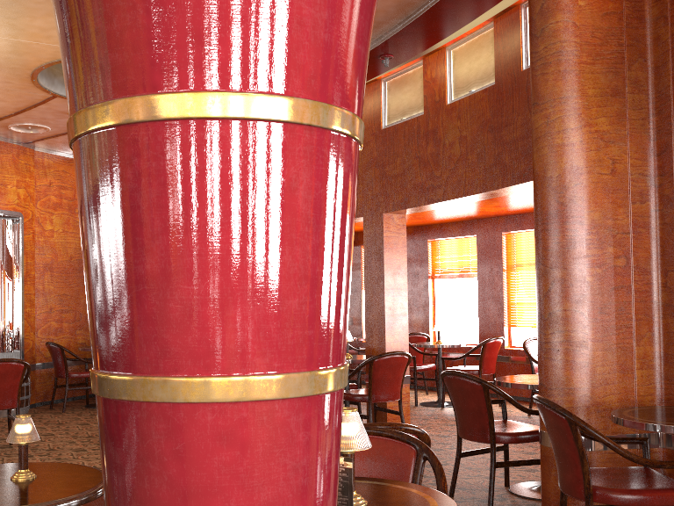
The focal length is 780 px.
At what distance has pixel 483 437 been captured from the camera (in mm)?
4669

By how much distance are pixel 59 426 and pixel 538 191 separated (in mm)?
5665

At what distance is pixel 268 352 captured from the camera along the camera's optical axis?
64 cm

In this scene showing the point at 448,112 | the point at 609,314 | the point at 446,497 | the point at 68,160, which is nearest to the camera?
the point at 446,497

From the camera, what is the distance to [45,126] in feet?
27.7

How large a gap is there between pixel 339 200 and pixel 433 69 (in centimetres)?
622

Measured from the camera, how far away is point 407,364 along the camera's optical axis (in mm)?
6699

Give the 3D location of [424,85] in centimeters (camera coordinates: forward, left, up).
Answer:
(679, -75, 144)

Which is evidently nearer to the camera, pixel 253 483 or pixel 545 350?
pixel 253 483

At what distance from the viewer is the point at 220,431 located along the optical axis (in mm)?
626

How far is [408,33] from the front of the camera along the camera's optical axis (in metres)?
5.67

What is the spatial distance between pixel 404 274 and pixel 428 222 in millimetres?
3097

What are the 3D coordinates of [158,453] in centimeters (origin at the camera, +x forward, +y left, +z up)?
(63, 15, -17)

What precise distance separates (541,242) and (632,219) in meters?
0.48

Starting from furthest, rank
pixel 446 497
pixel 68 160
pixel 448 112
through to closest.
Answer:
pixel 68 160, pixel 448 112, pixel 446 497

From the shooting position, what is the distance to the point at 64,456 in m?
6.27

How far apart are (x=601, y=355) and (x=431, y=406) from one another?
5013mm

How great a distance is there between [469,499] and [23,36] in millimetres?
4462

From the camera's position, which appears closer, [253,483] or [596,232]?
[253,483]

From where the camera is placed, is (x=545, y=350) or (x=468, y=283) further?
(x=468, y=283)

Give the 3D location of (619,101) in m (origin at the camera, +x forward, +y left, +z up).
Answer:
(4.26, -1.50, 0.81)

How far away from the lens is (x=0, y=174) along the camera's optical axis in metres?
8.86

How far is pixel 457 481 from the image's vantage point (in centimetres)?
533
